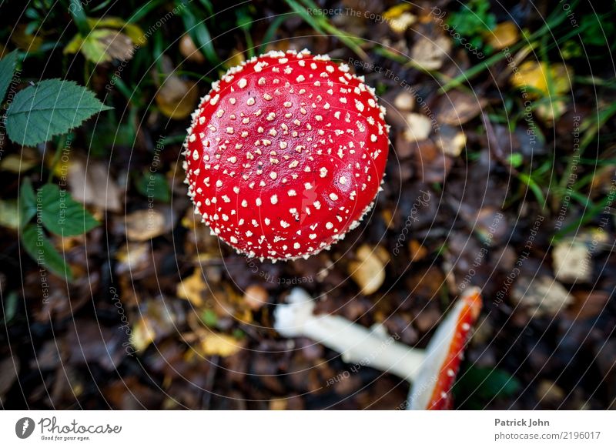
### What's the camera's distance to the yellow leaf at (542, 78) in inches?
12.7 inches

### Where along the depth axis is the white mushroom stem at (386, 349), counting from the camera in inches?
13.4 inches

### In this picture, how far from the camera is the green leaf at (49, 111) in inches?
10.0 inches

